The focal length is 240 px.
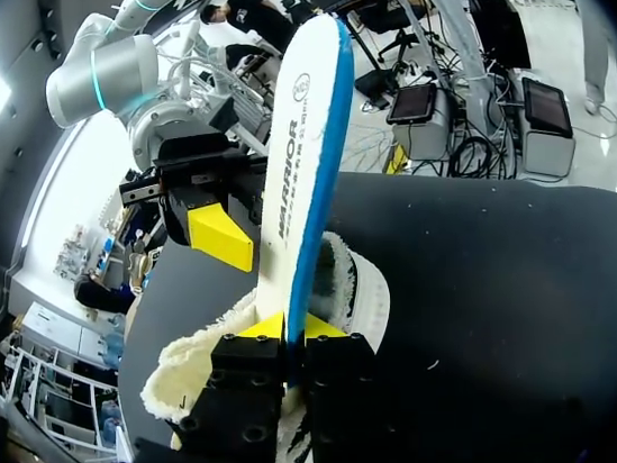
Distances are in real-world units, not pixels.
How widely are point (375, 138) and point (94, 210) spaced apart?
4597 mm

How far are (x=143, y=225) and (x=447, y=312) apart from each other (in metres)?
4.134

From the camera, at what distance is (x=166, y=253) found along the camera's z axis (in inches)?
19.58

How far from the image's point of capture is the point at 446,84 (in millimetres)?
754

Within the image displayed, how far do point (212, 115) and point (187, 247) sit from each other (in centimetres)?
105.7

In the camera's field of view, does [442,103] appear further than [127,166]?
No

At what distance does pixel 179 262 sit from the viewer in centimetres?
41.5

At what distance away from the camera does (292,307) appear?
0.297 ft

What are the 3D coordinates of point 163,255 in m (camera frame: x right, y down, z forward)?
(-0.358, 0.061, 0.510)

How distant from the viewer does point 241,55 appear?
178.7cm

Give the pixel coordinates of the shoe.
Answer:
(196, 357)

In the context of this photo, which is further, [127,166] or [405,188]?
[127,166]

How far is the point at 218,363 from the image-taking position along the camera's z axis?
69 millimetres

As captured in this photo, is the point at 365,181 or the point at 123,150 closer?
the point at 365,181

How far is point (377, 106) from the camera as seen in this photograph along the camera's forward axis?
5.077 ft

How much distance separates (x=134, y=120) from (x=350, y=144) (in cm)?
150.1

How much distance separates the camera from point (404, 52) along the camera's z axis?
155.2cm

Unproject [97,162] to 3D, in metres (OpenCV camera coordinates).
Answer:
(-3.730, -1.231, 2.838)

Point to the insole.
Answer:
(309, 133)
